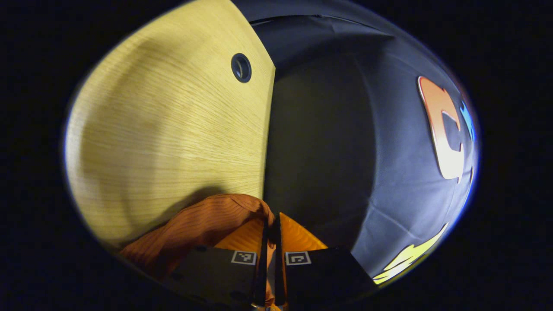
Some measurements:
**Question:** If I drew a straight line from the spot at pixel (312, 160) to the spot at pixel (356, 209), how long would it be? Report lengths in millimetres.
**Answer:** 129 mm

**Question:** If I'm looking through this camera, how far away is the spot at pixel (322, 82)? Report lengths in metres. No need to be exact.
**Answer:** 0.25 m

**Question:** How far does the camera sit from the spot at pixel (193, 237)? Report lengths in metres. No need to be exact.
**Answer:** 0.08 m

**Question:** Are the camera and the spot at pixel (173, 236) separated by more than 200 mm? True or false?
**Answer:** false

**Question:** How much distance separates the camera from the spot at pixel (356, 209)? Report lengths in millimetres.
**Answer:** 189 mm

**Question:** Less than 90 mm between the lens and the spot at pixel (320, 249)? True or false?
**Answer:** true

